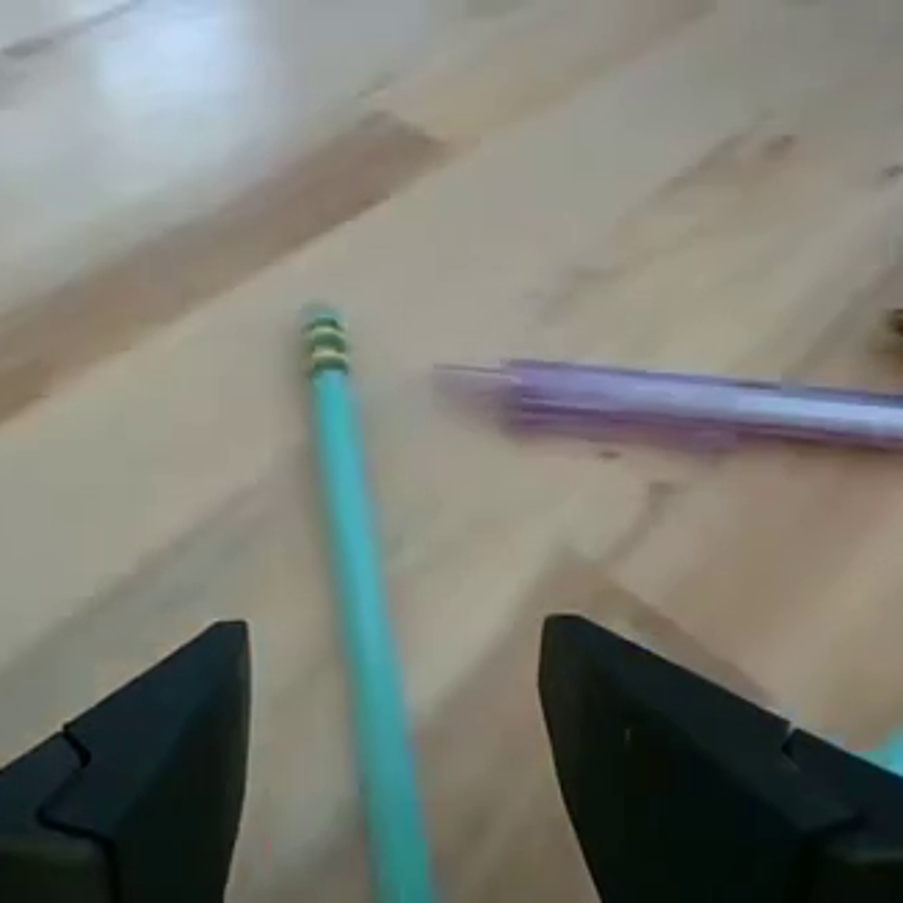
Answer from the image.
jaw tip to the thin teal pen located at (357, 622) distance = 0.03 meters.
